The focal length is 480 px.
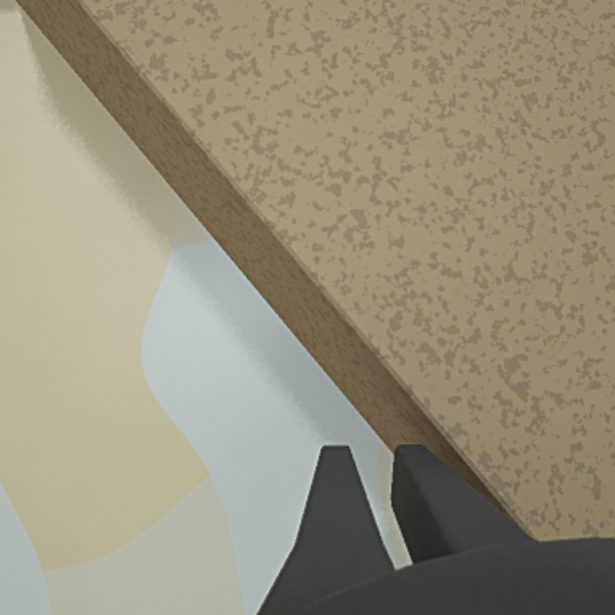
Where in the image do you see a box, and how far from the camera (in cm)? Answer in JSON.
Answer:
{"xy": [409, 99], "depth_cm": 9.9}

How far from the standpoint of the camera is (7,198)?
140 mm

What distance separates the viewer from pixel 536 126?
105mm

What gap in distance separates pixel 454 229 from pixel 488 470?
0.151 ft

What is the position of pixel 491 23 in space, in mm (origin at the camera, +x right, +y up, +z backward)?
(41, 63, -105)

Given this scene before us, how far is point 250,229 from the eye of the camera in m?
0.10

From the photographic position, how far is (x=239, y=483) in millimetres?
152

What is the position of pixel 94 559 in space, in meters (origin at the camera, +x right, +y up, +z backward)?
(-0.062, -0.072, -0.141)

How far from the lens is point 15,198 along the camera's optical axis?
14.0 cm

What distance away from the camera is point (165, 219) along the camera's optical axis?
15.0 centimetres

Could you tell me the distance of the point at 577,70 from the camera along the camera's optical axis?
10.8 cm

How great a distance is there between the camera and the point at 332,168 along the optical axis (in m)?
0.10
